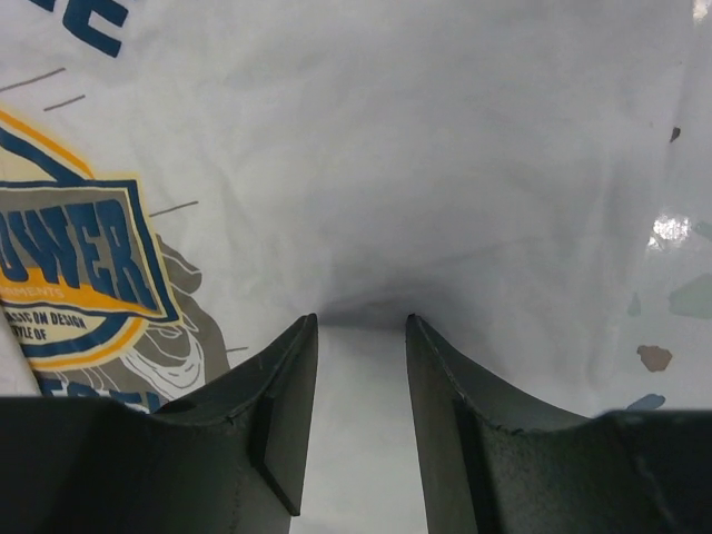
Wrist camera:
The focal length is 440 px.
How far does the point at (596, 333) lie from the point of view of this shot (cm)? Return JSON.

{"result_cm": 13.8}

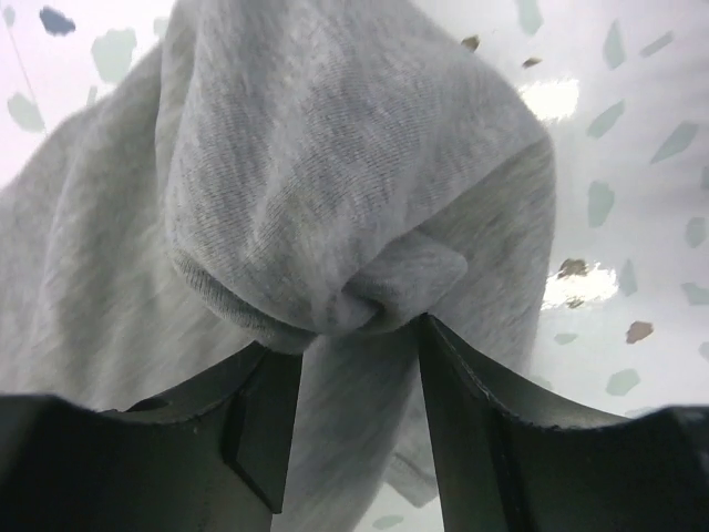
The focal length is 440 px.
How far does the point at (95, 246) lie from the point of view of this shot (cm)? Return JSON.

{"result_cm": 17.5}

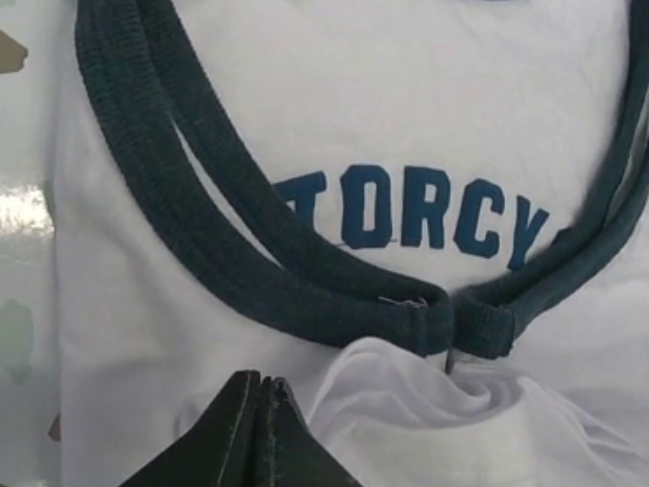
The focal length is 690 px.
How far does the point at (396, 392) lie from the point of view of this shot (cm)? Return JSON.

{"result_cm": 18.8}

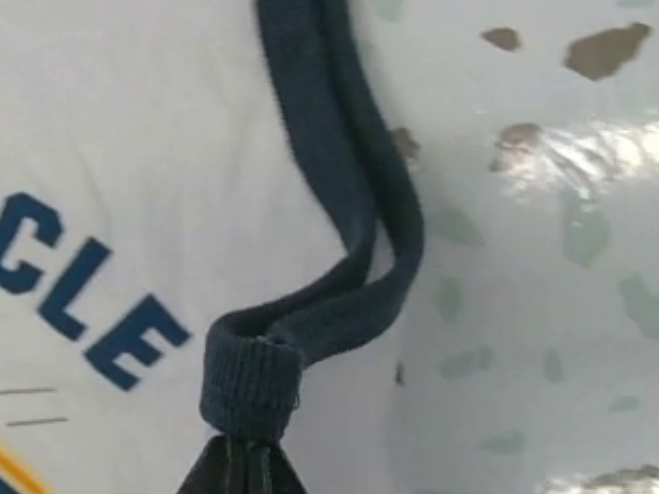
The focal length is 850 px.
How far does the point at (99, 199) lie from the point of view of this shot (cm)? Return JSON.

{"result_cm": 22.4}

